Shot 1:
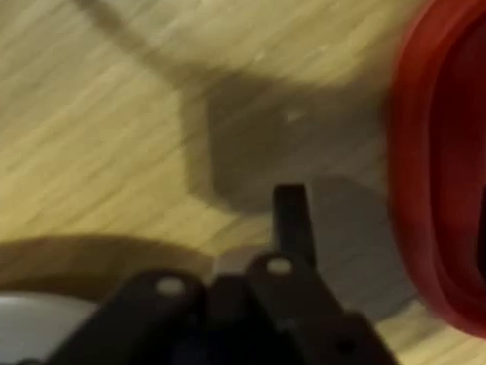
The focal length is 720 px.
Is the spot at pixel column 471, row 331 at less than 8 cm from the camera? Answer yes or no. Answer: no
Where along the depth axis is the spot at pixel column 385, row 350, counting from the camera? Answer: I'd estimate 9.7 cm.
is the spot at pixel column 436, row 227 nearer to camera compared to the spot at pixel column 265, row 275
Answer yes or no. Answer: no
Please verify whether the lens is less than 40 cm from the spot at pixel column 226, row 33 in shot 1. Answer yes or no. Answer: yes
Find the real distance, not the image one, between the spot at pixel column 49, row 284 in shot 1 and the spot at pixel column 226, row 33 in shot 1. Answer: Somewhere around 8.3 cm.
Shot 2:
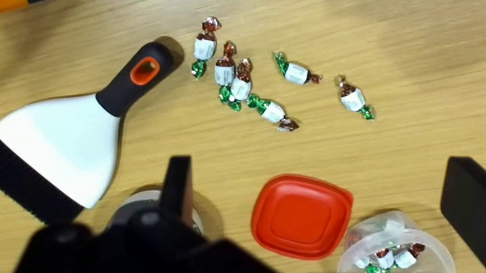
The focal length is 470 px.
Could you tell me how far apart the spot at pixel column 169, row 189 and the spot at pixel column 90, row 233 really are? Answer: Looks like 2.6 cm.
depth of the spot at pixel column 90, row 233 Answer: That's 11.1 cm.
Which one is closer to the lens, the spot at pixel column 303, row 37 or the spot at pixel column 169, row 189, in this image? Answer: Going with the spot at pixel column 169, row 189.
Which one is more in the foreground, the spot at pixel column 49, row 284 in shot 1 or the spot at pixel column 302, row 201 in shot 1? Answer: The spot at pixel column 302, row 201 in shot 1 is the nearer one.
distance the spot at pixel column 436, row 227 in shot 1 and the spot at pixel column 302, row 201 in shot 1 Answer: Straight line: 5.0 cm.
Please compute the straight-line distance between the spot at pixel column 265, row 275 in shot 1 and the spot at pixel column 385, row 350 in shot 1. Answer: Straight line: 3.2 cm.
